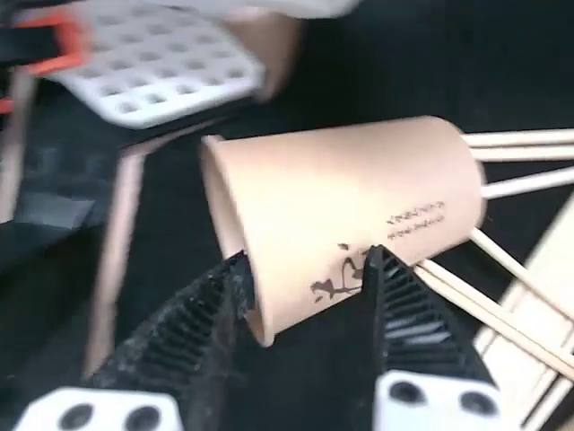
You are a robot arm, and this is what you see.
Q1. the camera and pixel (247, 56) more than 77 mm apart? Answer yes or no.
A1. yes

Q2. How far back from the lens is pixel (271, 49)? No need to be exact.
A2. I'd estimate 177 mm.

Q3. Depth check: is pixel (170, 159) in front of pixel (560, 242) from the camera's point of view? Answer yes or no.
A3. yes

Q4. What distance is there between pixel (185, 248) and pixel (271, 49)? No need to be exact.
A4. Roughly 96 mm in a straight line.

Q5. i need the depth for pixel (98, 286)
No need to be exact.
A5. Roughly 178 mm.

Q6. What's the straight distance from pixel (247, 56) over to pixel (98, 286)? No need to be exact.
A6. About 119 mm apart.

